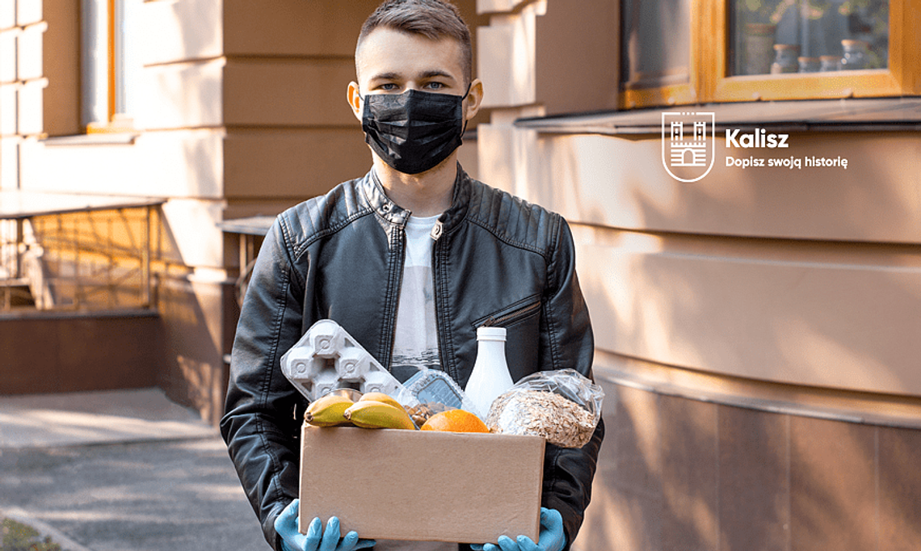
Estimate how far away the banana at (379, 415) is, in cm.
252.4
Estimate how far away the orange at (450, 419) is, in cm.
256.3
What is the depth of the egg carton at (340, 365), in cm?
266.5
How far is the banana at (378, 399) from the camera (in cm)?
256.7
